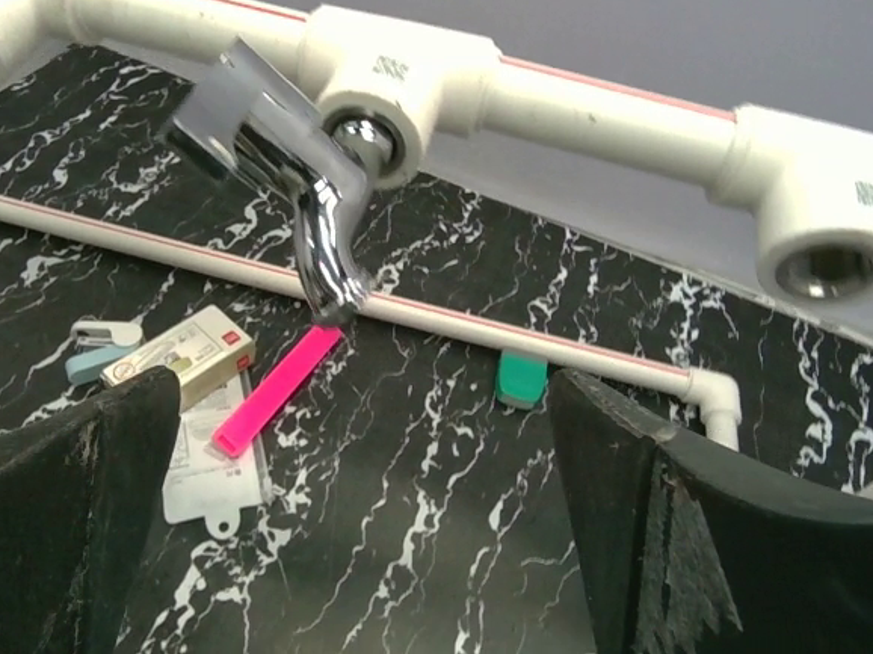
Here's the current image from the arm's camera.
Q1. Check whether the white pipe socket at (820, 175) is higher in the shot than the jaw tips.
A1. yes

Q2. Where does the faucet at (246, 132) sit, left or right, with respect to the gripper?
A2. left

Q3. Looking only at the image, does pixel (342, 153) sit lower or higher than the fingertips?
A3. higher

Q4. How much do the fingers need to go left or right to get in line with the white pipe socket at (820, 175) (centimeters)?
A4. right by 13.8

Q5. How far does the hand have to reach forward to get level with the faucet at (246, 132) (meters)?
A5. 0.057

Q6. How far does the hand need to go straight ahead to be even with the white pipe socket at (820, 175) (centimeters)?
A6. 7.3

